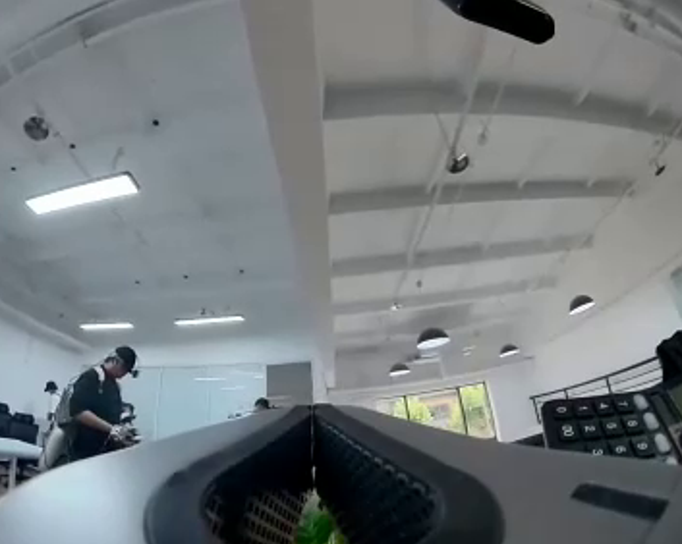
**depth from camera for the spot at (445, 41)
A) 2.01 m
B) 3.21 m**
A)

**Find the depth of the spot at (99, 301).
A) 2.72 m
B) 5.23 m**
B)

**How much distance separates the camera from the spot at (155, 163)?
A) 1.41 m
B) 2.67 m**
B)

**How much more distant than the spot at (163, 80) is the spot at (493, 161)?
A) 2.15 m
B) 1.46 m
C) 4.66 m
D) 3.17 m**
B)

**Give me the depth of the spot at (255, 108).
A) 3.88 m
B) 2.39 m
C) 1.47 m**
B)

